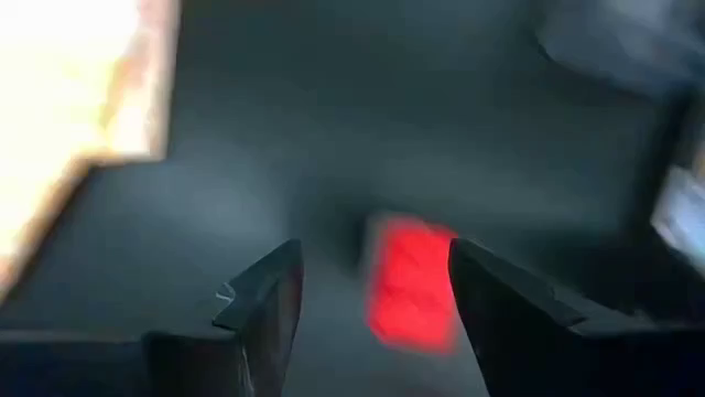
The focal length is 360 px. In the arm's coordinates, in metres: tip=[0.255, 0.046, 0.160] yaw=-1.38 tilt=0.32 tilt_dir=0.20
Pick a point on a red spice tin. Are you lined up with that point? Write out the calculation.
Red spice tin: at (410, 280)
Where the gripper would land: (364, 211)
Gap right in the image ~ 0.023 m
Gap up in the image ~ -0.033 m
Image right, in the arm's axes = (cos(yaw), sin(yaw)) = (cos(-1.38), sin(-1.38)) = (0.190, -0.982)
Image up, in the arm's axes = (-sin(yaw), cos(yaw)) = (0.982, 0.190)
Move = gap right * image right + gap up * image up = 0.023 * (0.190, -0.982) + (-0.033) * (0.982, 0.190) = (-0.028, -0.029) m
Target = tip + move = (0.255, 0.046) + (-0.028, -0.029) = (0.227, 0.017) m
Distance to move = sqrt((-0.028)**2 + (-0.029)**2) = 0.040 m
Lined up (within 0.02 m)? 0.040 >= 0.02, so no
